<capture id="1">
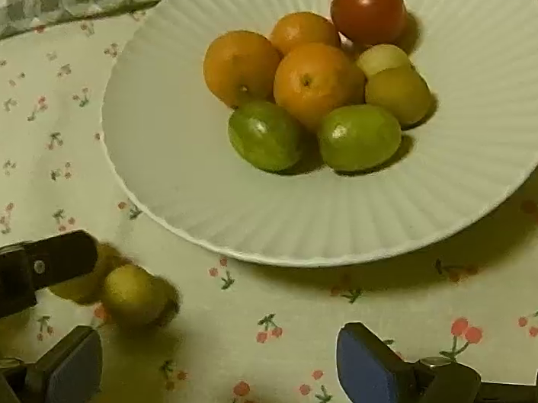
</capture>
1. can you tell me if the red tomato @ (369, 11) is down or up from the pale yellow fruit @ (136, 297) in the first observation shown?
up
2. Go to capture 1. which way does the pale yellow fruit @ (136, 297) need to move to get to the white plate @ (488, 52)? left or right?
right
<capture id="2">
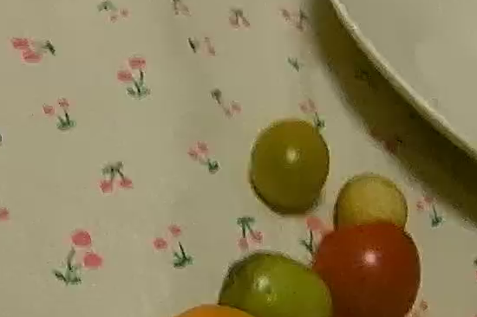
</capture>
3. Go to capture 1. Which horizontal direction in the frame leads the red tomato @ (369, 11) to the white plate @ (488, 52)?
right
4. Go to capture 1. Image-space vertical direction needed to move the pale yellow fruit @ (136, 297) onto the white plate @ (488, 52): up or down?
up
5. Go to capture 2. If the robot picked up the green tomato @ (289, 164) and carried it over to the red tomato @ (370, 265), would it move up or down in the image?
down
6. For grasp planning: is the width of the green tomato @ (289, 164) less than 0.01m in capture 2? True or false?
false
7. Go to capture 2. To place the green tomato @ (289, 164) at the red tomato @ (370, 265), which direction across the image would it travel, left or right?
right
